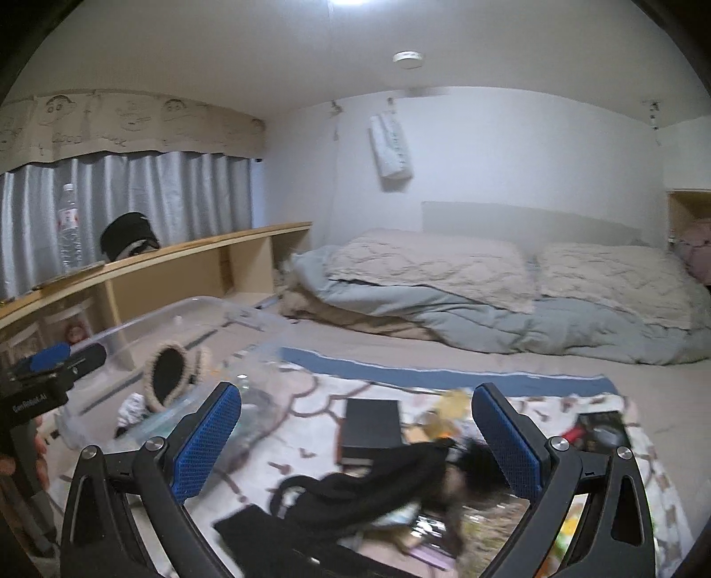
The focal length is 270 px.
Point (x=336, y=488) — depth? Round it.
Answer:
Roughly 0.28 m.
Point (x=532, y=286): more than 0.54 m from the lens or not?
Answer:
Yes
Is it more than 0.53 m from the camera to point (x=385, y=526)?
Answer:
No
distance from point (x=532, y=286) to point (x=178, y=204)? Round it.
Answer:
Around 1.30 m.
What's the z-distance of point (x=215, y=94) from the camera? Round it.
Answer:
Depth: 0.78 m.
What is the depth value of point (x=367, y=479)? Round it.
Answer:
Close to 0.28 m.
